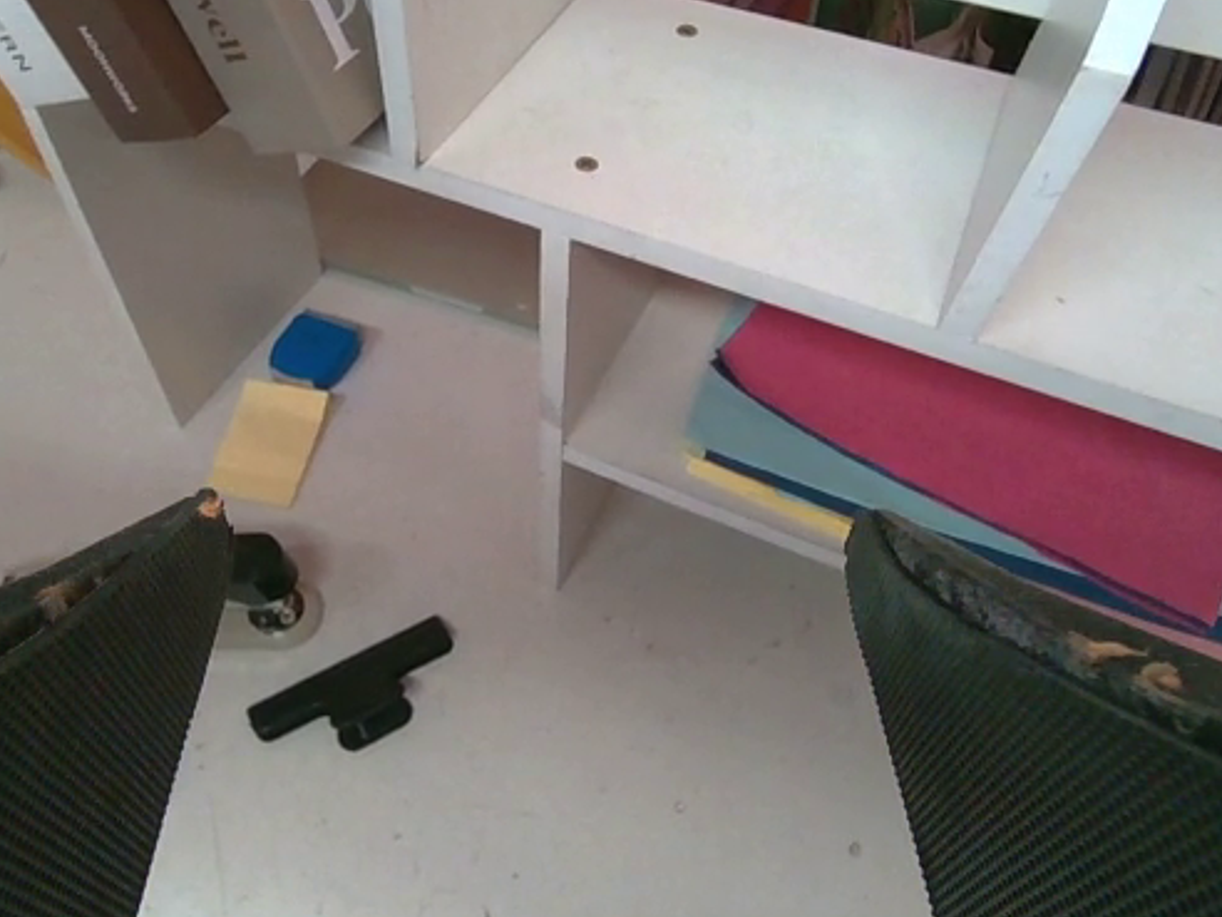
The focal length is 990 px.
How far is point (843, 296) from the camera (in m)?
0.29
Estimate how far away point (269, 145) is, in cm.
32.6
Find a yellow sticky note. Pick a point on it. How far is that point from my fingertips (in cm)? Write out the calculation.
Where the fingertips would meet: at (538, 523), depth ≈ 14.9 cm
Yellow sticky note: at (279, 421), depth ≈ 57.0 cm
Ahead = object depth - fingertip depth = 57.0 - 14.9 = 42.1 cm
Right of the fingertips ≈ -15.4 cm
Down from the fingertips ≈ -1.0 cm
Total distance = sqrt(ahead^2 + right^2 + down^2) = sqrt(42.1^2 + (-15.4)^2 + (-1.0)^2) = 44.8 cm
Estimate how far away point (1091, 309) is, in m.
0.29
